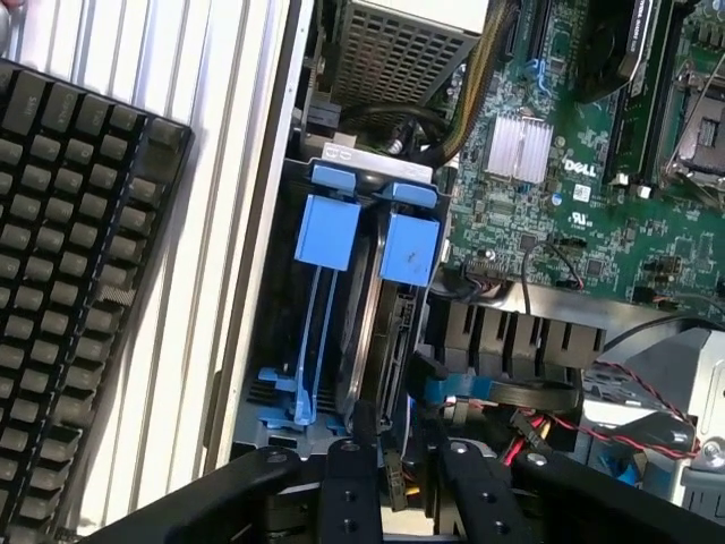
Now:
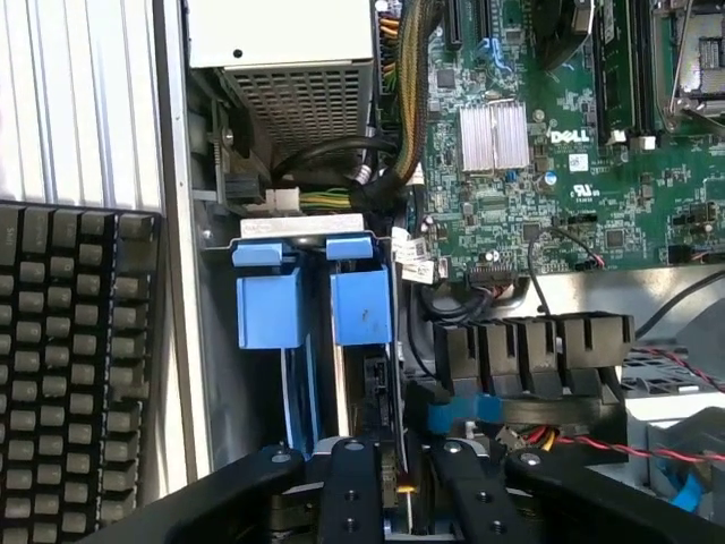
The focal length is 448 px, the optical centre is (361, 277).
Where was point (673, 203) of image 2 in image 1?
[647, 250]
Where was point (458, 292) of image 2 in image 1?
[450, 280]
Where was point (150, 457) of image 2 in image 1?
[116, 363]
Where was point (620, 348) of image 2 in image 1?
[589, 355]
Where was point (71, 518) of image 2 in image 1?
[23, 406]
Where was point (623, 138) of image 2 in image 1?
[626, 182]
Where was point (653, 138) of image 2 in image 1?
[648, 189]
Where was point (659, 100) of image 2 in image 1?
[659, 159]
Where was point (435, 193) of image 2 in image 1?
[455, 184]
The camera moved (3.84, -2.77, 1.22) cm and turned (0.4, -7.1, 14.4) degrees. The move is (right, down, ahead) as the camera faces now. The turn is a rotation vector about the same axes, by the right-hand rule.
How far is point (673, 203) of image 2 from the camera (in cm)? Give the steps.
In image 1: (647, 250)
Lens distortion: small
With the camera's turn undone = (647, 250) rotated by (-0.4, 7.1, -14.4) degrees = (714, 167)
Parallax in x = 714 - 673 = 41 px
Pixels from centre = 714 - 361 = 353 px
Depth = (focal length * move right - pixels from centre * move ahead) / parallax = (448 * 3.84 - 353 * 1.22) / 41 = (1720.32 - 430.66) / 41 = 1289.66 / 41 = 31.5 cm
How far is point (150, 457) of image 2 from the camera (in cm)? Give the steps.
In image 1: (116, 363)
Lens distortion: small
With the camera's turn undone = (116, 363) rotated by (-0.4, 7.1, -14.4) degrees = (210, 410)
Parallax in x = 210 - 150 = 60 px
Pixels from centre = 210 - 361 = -151 px
Depth = (focal length * move right - pixels from centre * move ahead) / parallax = (448 * 3.84 - (-151) * 1.22) / 60 = (1720.32 - (-184.22)) / 60 = 1904.54 / 60 = 31.7 cm
